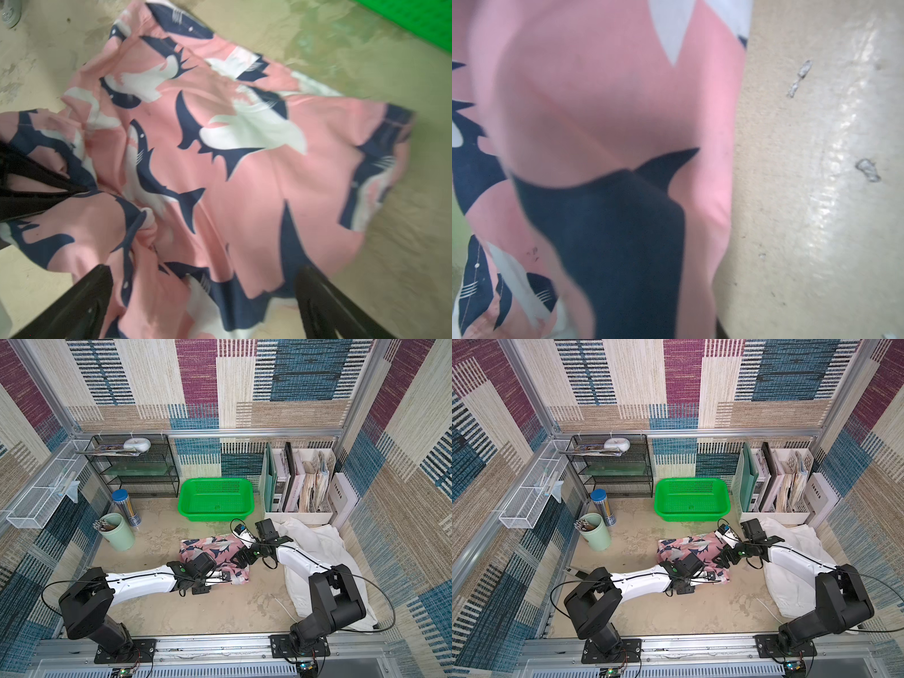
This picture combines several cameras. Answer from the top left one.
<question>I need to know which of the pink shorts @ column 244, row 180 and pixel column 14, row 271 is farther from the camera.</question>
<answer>pixel column 14, row 271</answer>
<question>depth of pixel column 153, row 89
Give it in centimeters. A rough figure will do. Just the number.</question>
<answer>21</answer>
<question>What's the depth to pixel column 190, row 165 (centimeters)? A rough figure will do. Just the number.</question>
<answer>19</answer>
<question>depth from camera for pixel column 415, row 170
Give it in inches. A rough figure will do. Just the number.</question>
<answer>7</answer>
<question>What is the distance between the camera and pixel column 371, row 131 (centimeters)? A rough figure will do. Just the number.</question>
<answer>17</answer>
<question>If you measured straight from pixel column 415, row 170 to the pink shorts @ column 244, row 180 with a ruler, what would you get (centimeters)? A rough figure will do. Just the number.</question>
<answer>13</answer>
